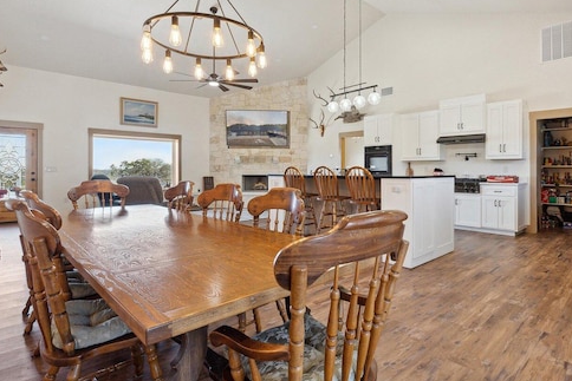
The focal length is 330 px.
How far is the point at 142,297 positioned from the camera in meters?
0.97

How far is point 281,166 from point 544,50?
6127mm

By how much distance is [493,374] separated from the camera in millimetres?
1627

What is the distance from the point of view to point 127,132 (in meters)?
8.19

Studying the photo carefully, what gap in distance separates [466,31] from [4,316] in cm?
738

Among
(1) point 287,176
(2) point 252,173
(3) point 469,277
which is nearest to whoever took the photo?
(3) point 469,277

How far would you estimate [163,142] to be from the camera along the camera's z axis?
8.84 metres

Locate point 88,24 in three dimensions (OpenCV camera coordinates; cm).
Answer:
(-331, -283, 595)

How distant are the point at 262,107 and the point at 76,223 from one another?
6975 mm

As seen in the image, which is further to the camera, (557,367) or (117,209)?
(117,209)

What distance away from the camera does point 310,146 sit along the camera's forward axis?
351 inches

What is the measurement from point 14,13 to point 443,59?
734 centimetres

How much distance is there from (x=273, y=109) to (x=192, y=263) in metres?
7.97

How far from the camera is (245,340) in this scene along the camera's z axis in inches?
35.2

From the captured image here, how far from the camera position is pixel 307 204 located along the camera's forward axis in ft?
15.8

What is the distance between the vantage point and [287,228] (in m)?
1.98

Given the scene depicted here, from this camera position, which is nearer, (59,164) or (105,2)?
(105,2)

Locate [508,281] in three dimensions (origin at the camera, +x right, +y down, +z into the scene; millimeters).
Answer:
(2148, 876, 2955)

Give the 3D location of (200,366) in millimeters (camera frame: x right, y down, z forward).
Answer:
(-248, 525, 1020)

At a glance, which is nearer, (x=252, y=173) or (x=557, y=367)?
(x=557, y=367)

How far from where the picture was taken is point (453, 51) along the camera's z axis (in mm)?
6019

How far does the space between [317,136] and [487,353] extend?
7.31 m

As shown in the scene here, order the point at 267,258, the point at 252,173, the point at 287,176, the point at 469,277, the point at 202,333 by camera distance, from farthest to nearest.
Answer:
the point at 252,173 → the point at 287,176 → the point at 469,277 → the point at 267,258 → the point at 202,333
